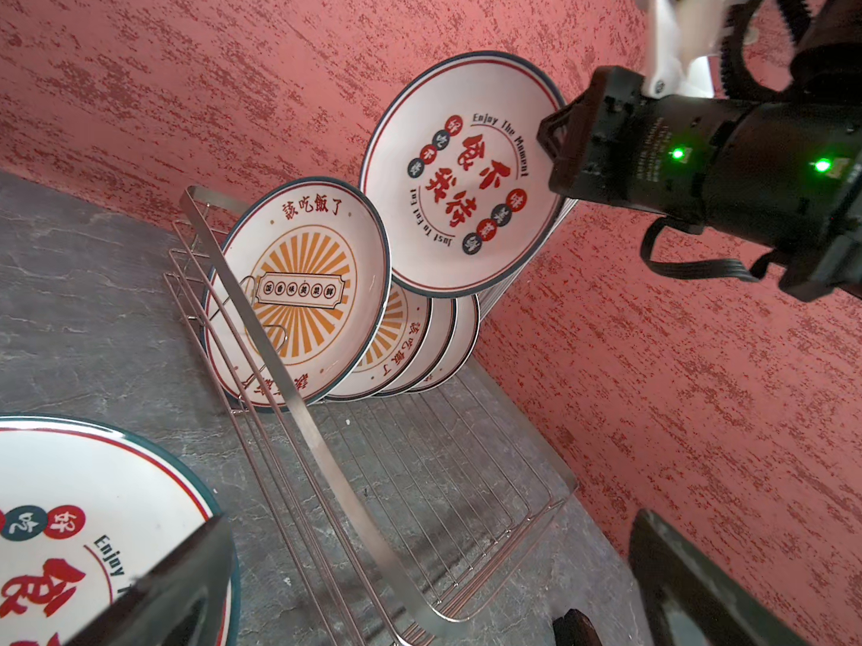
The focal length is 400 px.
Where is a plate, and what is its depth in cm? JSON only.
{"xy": [457, 166], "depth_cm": 36.2}
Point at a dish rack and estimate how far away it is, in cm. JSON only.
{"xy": [414, 494], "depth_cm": 43.1}
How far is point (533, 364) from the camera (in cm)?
89.1
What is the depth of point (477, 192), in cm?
35.4
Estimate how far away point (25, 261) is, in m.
0.337
